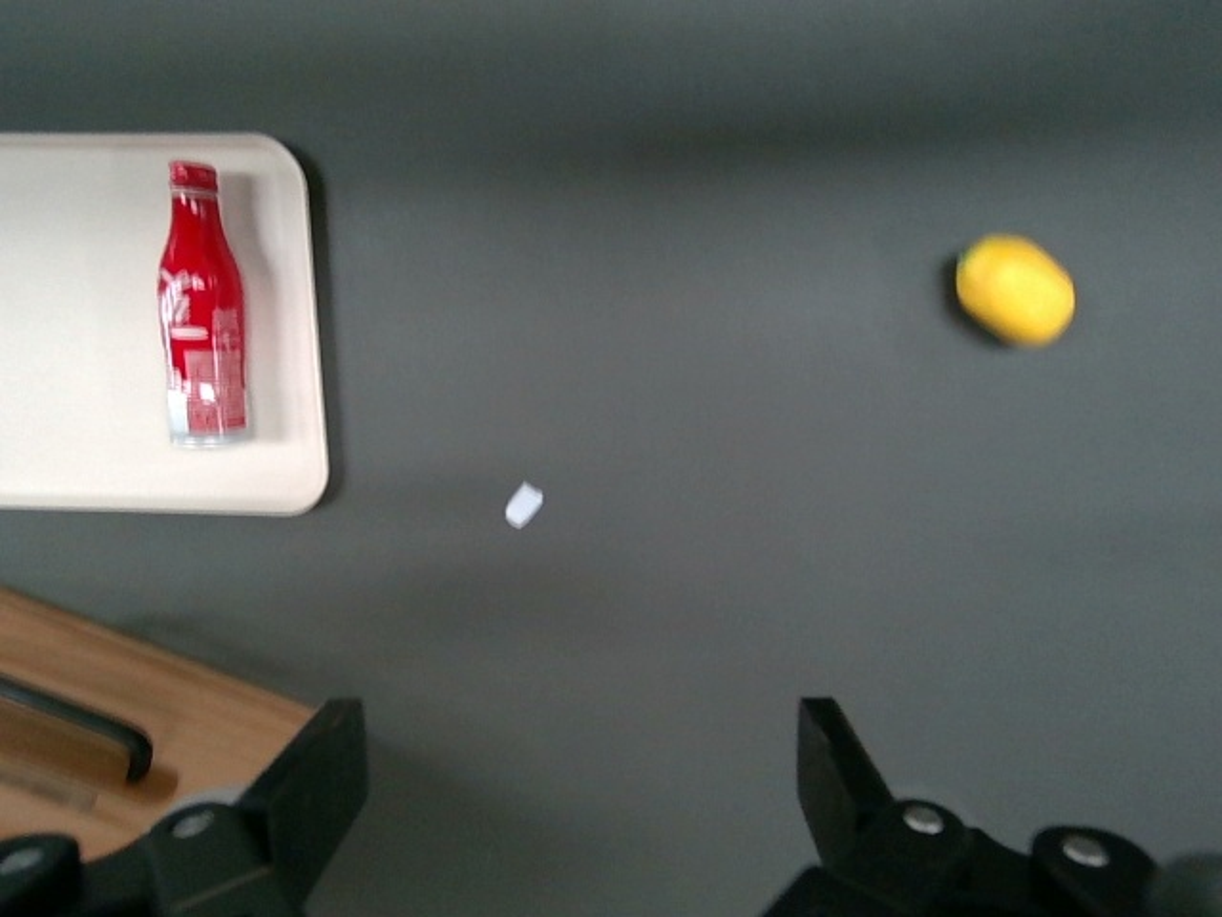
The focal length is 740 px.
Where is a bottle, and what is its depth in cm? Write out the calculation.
Position in the image: (203, 327)
Opposite edges: (189, 164), (212, 442)
Size in pixels = √((212 − 189)² + (442 − 164)²) = 279 px
Physical size ≈ 18.9 cm
Depth = focal length × physical size / size in pixels = 740 × 18.9 / 279 = 50.1 cm
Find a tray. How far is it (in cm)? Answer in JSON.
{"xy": [79, 308], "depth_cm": 53.8}
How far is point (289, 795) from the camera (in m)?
0.109
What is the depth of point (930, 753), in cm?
57.4
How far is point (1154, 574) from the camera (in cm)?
53.9
